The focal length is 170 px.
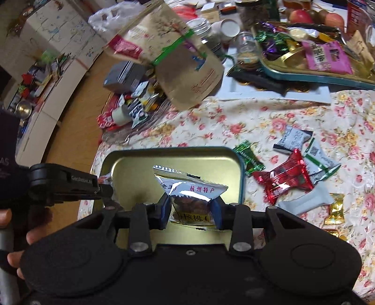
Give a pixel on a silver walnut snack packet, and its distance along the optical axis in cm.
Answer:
(191, 188), 12.3 cm

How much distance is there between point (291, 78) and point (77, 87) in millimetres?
2158

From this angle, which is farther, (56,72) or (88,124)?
(56,72)

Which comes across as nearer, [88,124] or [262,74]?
[262,74]

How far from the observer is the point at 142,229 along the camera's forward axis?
6.7cm

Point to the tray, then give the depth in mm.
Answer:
[117,155], 380 mm

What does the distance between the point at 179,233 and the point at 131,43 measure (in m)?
0.356

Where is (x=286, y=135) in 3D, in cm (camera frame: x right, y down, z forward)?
(14.9, -2.9, 24.7)

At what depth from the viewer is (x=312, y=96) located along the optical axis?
0.838 ft

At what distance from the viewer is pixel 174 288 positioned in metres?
0.038

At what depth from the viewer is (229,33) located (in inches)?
13.54

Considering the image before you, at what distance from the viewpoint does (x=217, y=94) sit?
34.9 cm

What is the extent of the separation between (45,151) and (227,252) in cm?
198.5

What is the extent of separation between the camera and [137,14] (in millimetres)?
265

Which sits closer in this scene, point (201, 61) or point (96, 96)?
point (201, 61)

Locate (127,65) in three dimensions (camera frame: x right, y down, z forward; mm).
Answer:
(-160, -221, 371)

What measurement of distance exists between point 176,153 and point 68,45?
2.235 meters

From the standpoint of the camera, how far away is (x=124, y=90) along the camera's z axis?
0.416 m

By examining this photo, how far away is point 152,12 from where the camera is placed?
0.275 meters
